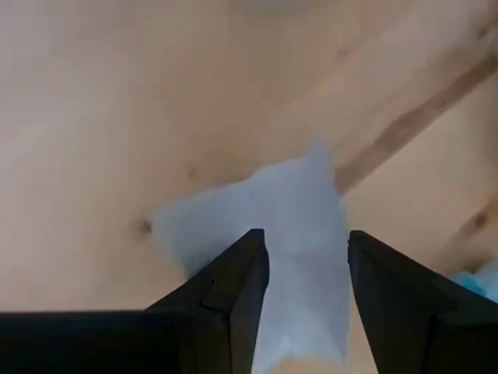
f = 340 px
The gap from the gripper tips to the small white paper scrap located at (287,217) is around 3 cm.
